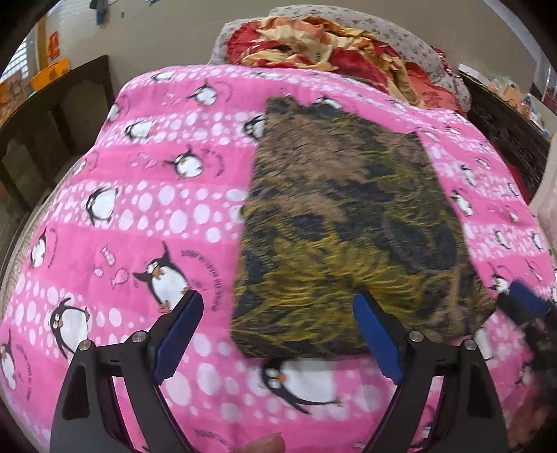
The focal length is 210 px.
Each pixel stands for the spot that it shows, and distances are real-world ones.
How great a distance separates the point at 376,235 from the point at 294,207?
6.5cm

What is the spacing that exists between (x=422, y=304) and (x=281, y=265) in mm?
108

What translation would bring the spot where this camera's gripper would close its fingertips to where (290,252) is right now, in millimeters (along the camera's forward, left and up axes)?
(10, -8, 22)

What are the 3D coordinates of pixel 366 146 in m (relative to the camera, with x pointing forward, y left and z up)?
(0.214, -0.100, 0.099)

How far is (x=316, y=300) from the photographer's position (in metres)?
0.125

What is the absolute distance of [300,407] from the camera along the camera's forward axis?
0.102 metres

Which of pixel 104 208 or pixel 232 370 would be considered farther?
pixel 104 208

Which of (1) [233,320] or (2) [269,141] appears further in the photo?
(2) [269,141]

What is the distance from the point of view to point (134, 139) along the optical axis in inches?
8.95

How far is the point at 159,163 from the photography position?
0.211 meters

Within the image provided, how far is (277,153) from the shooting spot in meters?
0.193

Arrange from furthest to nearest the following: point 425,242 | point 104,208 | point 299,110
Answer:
point 299,110 → point 104,208 → point 425,242

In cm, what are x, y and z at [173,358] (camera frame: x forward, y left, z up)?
(6.9, 4.3, -5.1)

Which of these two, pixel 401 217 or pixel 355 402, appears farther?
pixel 401 217

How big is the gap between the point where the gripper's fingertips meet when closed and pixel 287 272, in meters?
0.012

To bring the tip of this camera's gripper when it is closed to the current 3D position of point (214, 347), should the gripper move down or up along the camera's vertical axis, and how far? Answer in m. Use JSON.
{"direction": "down", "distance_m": 0.040}

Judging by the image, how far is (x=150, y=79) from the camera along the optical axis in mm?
251

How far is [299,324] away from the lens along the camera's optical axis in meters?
0.118

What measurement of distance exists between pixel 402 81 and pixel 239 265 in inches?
36.44

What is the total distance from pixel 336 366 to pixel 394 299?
2.35 inches

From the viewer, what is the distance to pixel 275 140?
0.206 metres

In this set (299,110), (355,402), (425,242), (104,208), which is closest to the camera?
(355,402)

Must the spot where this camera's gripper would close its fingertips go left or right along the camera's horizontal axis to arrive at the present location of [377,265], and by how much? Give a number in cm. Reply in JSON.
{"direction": "right", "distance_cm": 6.8}

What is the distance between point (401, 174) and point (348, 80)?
0.347 m

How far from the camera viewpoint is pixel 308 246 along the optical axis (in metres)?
0.142

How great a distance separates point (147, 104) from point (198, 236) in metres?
0.268

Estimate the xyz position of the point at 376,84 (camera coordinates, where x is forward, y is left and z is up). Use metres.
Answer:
(0.565, -0.348, 0.527)
